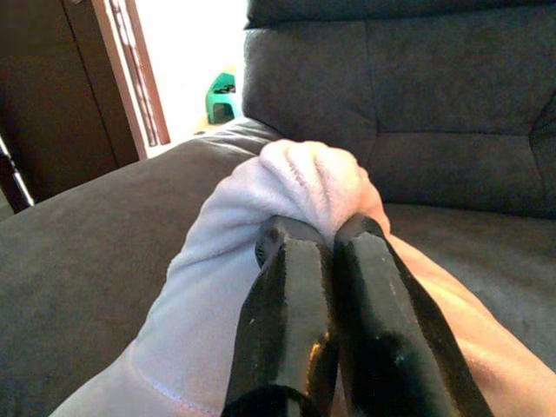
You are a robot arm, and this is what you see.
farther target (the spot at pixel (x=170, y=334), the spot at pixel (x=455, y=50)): the spot at pixel (x=455, y=50)
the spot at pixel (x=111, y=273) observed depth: 31.7cm
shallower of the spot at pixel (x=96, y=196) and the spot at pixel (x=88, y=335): the spot at pixel (x=88, y=335)
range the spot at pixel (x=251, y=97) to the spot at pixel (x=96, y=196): 37.8cm
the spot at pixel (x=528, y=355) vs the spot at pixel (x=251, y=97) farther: the spot at pixel (x=251, y=97)
